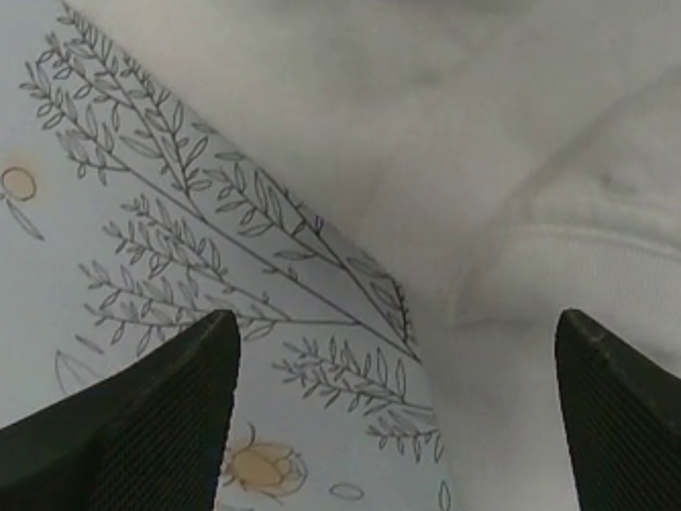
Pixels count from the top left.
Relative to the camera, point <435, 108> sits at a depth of 16.0cm.
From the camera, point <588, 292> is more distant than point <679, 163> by 2.3cm.
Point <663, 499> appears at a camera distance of 8.5cm.
